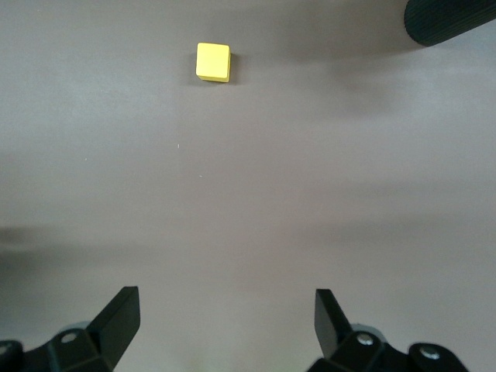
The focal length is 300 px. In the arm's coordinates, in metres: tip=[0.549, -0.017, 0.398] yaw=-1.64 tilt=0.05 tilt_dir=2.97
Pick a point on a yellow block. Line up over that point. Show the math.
Yellow block: pixel (212, 56)
Going straight down, the gripper lands at: (243, 183)
Gap right in the image ~ -0.044 m
Gap up in the image ~ 0.211 m
Image right, in the arm's axes = (cos(yaw), sin(yaw)) = (cos(-1.64), sin(-1.64)) = (-0.069, -0.998)
Image up, in the arm's axes = (-sin(yaw), cos(yaw)) = (0.998, -0.069)
Move = gap right * image right + gap up * image up = -0.044 * (-0.069, -0.998) + 0.211 * (0.998, -0.069) = (0.214, 0.029) m
Goal = tip + move = (0.549, -0.017) + (0.214, 0.029) = (0.763, 0.012) m
Distance to move = sqrt(0.214**2 + 0.029**2) = 0.216 m
Lined up already (within 0.02 m)? 0.216 >= 0.02, so no
